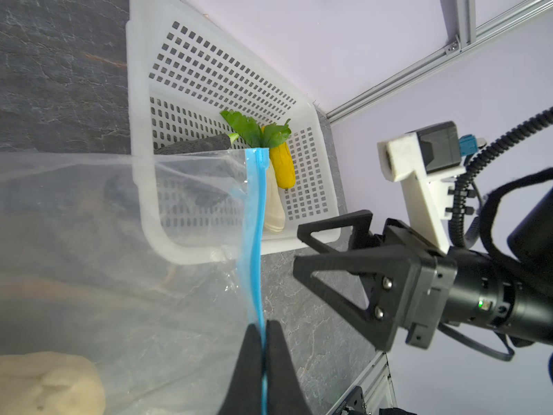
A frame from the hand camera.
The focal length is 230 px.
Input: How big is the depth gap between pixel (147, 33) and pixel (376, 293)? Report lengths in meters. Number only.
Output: 0.038
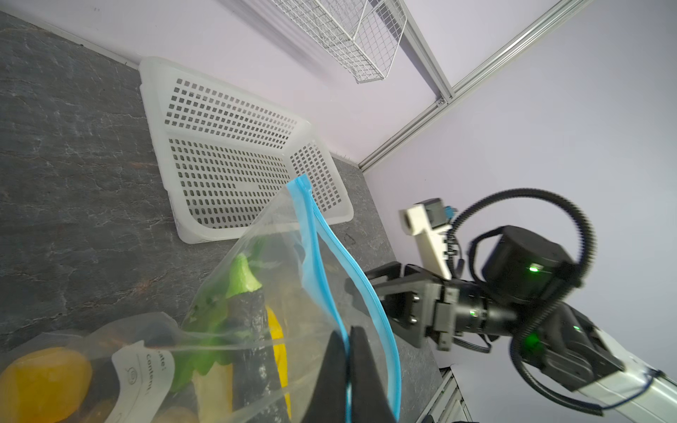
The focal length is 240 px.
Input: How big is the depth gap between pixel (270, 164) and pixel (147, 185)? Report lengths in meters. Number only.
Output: 0.211
